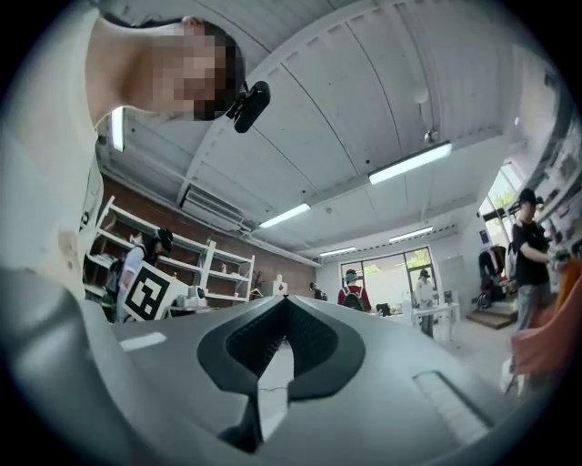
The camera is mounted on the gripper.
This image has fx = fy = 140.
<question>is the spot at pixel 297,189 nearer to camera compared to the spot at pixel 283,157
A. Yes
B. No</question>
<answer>B</answer>
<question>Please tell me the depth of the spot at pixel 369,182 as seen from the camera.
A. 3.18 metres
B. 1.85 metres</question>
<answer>B</answer>
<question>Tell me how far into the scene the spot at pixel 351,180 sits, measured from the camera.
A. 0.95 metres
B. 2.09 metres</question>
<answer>B</answer>
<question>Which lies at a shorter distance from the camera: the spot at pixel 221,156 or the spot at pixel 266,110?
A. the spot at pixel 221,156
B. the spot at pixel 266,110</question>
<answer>B</answer>
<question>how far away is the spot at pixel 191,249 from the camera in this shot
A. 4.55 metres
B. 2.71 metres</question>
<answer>B</answer>
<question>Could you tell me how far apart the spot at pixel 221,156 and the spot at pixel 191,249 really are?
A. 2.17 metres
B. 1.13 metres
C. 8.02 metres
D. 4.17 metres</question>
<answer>A</answer>
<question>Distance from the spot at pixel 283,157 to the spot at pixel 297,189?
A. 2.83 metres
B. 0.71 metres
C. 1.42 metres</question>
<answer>B</answer>
